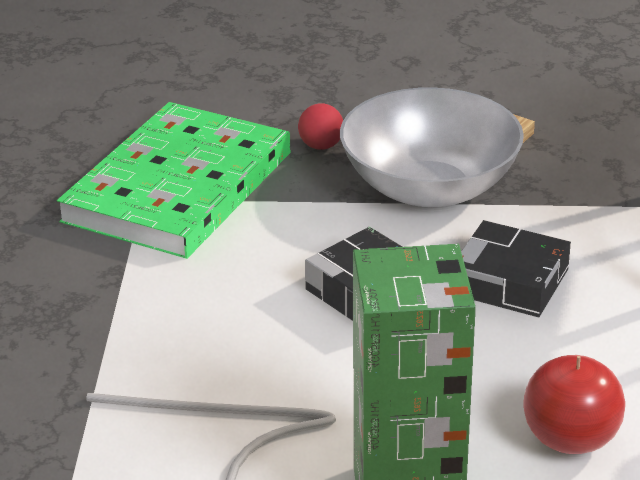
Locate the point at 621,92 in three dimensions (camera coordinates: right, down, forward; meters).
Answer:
(0.297, -0.145, 1.585)

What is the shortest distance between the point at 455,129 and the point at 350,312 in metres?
0.276

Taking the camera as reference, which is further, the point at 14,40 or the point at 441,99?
the point at 14,40

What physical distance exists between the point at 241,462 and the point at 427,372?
0.197 m

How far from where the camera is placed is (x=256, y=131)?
58.60 inches

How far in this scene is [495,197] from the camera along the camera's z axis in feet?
4.703

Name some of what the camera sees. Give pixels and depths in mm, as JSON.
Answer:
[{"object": "box", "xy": [514, 267], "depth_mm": 1295}, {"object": "book", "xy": [175, 179], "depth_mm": 1423}]

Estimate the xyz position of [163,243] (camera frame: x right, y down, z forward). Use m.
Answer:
(-0.133, 0.003, 1.368)

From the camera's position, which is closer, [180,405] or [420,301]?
[420,301]

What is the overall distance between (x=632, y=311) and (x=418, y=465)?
0.314 meters

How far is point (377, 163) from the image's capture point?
146.2 cm

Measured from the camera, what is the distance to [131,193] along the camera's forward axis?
140.5 centimetres

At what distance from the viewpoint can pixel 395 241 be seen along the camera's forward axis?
137.9 cm

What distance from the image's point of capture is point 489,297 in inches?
51.12

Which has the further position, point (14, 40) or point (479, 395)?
point (14, 40)

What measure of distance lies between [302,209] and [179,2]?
0.435 meters

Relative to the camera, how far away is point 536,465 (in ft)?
3.761

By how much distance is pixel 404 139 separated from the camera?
1.486 m
